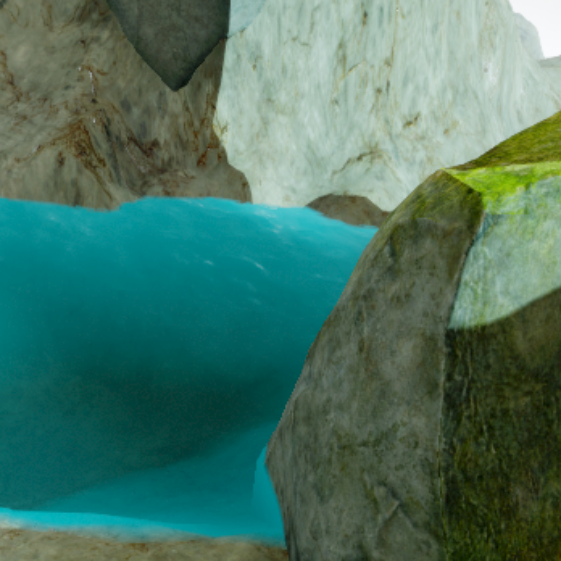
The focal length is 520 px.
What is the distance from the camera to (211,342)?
16560mm

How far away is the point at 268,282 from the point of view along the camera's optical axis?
18.1 m

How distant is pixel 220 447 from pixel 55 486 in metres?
4.32

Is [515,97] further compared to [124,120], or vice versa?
[515,97]

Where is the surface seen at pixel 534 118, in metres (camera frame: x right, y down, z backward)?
(14.12, -8.66, -30.27)

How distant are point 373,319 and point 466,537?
2.12 meters

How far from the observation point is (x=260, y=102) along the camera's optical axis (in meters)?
19.9

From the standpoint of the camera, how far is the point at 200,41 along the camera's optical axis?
18.3m

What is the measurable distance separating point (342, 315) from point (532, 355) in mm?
2063

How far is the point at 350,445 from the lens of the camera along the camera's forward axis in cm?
498

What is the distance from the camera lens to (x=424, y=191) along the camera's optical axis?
489 centimetres

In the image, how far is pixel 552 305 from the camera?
413cm

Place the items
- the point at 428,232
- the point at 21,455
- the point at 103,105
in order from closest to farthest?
the point at 428,232
the point at 21,455
the point at 103,105

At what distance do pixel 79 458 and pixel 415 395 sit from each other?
12.4m

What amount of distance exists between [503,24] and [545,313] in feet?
87.6

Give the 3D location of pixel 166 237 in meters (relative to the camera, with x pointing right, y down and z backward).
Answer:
(-3.70, -1.24, -17.44)

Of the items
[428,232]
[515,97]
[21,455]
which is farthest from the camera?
[515,97]

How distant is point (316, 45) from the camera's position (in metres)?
20.5

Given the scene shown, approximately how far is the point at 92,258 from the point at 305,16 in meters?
11.6

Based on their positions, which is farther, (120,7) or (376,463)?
(120,7)

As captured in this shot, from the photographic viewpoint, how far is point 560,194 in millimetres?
4268

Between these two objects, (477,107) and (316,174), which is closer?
(316,174)

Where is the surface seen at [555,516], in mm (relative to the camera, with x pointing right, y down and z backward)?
(2248, 1930, -3887)
